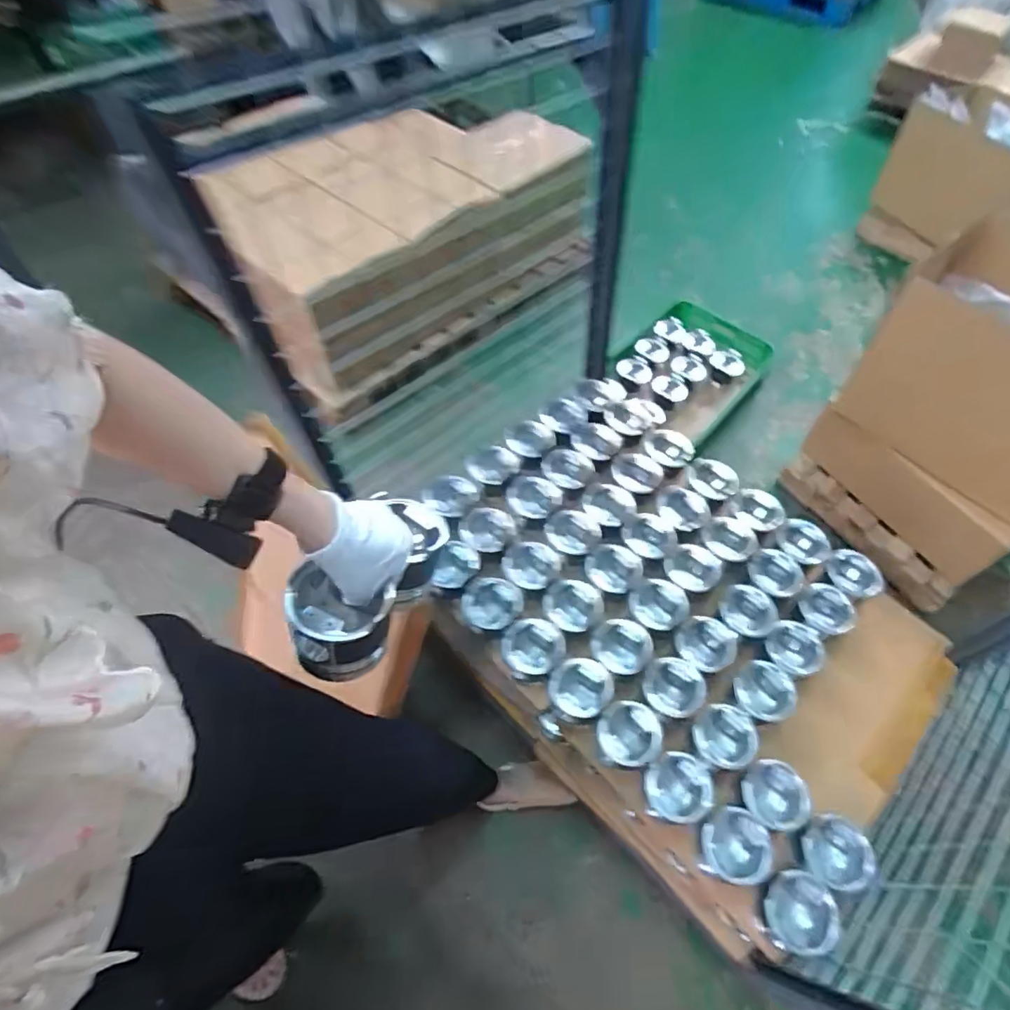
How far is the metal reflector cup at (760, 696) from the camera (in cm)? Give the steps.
Opposite edges: (732, 692), (797, 692)
Actual size: about 11.3 cm
Apparent size = 797 - 732 = 65 px
Focal length: about 560 px
Distance = focal length * actual size / apparent size = 560 * 11.3 / 65 = 97.4 cm
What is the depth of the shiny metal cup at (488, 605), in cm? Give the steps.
Opposite edges: (459, 604), (524, 604)
Actual size: about 12.0 cm
Apparent size = 524 - 459 = 65 px
Distance = focal length * actual size / apparent size = 560 * 12.0 / 65 = 103.4 cm
